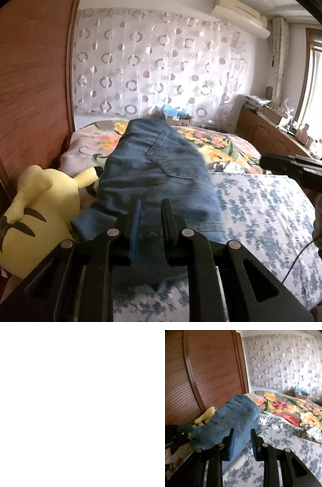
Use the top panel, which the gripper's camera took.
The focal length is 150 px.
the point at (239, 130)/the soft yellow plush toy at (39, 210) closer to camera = soft yellow plush toy at (39, 210)
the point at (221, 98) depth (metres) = 1.87
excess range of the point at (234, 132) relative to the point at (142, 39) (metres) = 0.78
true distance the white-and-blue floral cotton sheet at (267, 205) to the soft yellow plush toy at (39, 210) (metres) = 0.59
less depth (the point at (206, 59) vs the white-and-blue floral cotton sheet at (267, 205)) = white-and-blue floral cotton sheet at (267, 205)
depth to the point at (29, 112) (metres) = 0.46
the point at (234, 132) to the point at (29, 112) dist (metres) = 2.41
